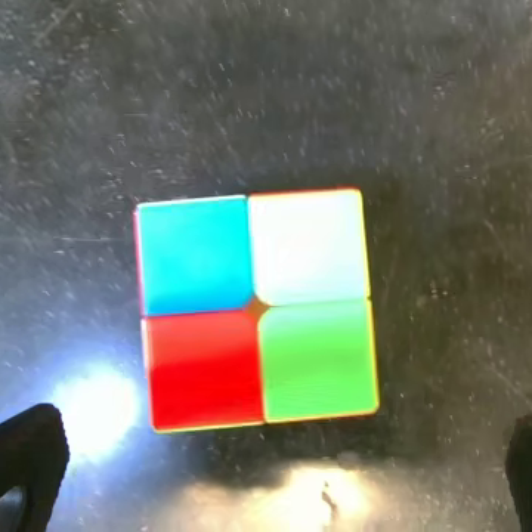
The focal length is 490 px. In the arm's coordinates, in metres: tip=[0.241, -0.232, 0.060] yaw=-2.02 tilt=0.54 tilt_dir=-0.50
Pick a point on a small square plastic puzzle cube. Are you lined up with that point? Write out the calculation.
Small square plastic puzzle cube: at (257, 308)
Spot straight below the gripper: (287, 412)
Error right in the picture ≈ -0.007 m
Error up in the picture ≈ 0.022 m
Picture right, in the arm's axes = (cos(yaw), sin(yaw)) = (cos(-2.02), sin(-2.02)) = (-0.434, -0.901)
Picture up, in the arm's axes = (-sin(yaw), cos(yaw)) = (0.901, -0.434)
Move = error right × picture right + error up × picture up = -0.007 × (-0.434, -0.901) + 0.022 × (0.901, -0.434) = (0.023, -0.003) m
New position = tip + move = (0.241, -0.232) + (0.023, -0.003) = (0.264, -0.235) m
Length of the move = √(0.023² + (-0.003)²) = 0.023 m
Lined up (within 0.02 m)? 0.023 ≥ 0.02, so no
